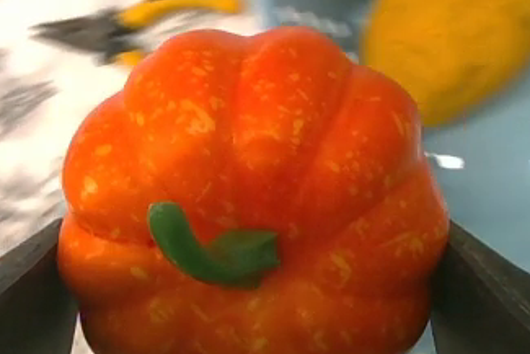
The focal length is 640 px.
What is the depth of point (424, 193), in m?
0.116
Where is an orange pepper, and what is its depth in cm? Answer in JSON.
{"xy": [253, 237], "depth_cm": 10.6}
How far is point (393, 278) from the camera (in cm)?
11.1
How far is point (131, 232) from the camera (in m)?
0.107
